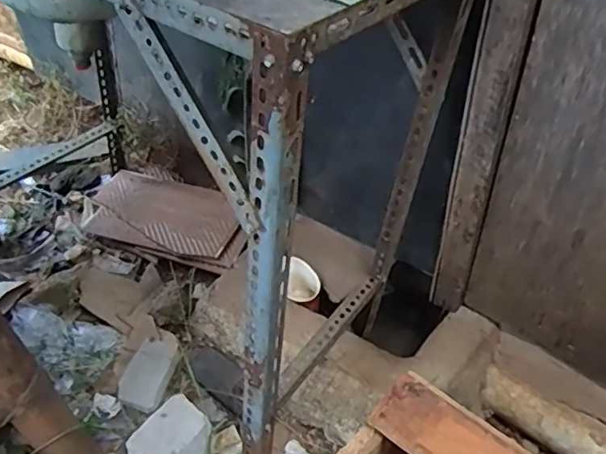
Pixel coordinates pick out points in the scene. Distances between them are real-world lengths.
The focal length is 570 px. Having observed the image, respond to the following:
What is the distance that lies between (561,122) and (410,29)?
9.77 inches

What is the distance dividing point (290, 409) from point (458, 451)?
1.590 ft

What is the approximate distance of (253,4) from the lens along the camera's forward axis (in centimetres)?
57.6

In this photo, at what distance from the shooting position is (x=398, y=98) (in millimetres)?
966

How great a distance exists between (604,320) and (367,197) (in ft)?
1.52

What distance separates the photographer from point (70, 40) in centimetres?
93.5

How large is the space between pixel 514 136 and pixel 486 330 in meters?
0.40

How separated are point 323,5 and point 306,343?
619 mm

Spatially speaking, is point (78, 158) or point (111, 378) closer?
point (111, 378)

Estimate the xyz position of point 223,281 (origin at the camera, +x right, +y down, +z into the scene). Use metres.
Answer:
(-0.162, 0.109, 1.151)

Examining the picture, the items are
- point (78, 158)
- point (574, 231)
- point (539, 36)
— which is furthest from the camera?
point (78, 158)

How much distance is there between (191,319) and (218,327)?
82 mm

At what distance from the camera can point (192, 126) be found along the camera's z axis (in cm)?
58.9

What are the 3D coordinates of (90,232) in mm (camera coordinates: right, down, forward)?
(-519, 13, 1363)

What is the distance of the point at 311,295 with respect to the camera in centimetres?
118.2

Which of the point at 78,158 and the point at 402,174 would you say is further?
the point at 78,158

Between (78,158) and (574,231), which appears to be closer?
(574,231)

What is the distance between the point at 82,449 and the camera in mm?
941

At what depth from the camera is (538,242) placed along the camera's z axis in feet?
3.03

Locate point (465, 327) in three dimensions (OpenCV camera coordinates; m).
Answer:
(0.295, 0.184, 1.083)

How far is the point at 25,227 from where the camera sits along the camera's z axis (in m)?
1.39

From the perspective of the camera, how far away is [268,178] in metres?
0.56

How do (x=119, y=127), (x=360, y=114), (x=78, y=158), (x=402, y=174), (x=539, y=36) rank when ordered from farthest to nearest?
1. (x=78, y=158)
2. (x=119, y=127)
3. (x=360, y=114)
4. (x=402, y=174)
5. (x=539, y=36)
